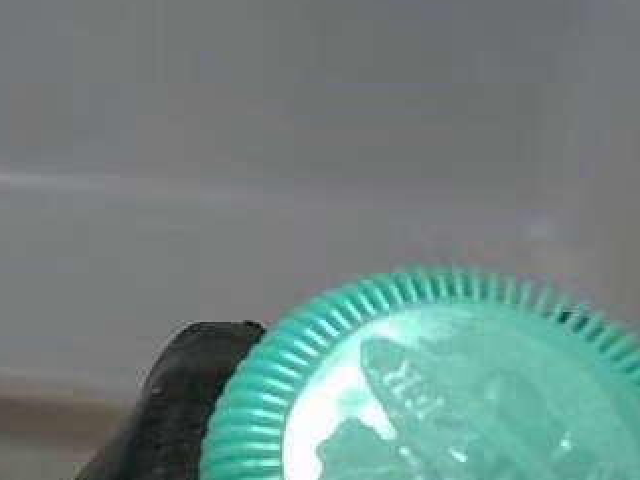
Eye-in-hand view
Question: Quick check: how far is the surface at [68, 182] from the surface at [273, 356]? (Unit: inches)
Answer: 5.4 inches

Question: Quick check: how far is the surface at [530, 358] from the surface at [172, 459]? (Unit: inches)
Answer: 1.2 inches

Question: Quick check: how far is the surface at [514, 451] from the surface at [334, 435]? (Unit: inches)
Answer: 0.5 inches

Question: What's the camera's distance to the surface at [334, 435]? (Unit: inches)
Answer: 2.3 inches

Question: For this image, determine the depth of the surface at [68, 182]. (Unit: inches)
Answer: 7.3 inches

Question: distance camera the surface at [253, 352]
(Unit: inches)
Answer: 2.5 inches

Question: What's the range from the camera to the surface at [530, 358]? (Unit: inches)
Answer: 2.5 inches

